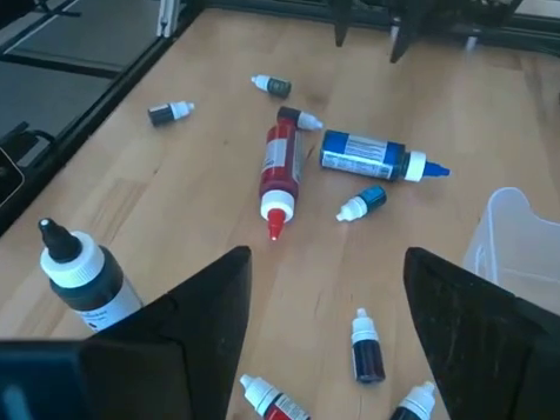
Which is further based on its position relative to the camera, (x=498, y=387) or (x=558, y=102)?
(x=558, y=102)

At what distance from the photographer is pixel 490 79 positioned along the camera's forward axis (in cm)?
47.9

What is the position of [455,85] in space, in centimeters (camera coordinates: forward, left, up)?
(47.0, -22.1, 15.6)

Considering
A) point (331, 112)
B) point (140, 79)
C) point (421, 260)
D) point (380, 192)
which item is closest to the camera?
point (421, 260)

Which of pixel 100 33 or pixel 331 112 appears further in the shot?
pixel 100 33

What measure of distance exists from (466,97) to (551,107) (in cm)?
9.8

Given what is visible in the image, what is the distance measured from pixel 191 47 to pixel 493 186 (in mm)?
422

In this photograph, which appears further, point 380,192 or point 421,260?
point 380,192

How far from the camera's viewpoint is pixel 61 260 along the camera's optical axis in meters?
0.196

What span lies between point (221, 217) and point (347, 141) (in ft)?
0.436

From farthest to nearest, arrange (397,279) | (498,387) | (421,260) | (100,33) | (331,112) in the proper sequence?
1. (100,33)
2. (331,112)
3. (397,279)
4. (421,260)
5. (498,387)

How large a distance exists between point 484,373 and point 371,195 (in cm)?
26.5

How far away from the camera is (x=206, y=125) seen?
420 mm

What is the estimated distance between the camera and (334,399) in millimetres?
241

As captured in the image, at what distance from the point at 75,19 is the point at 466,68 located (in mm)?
3086

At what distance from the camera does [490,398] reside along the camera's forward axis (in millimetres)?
69

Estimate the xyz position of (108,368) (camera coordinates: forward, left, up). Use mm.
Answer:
(38, 17, -16)

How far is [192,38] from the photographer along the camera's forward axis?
0.550m

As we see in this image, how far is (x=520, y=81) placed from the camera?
1.559ft

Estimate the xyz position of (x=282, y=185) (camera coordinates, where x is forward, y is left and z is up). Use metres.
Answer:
(0.319, -0.003, 0.021)

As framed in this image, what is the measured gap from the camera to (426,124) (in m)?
0.420

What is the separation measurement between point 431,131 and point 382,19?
0.794ft

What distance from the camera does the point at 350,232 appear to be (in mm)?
326
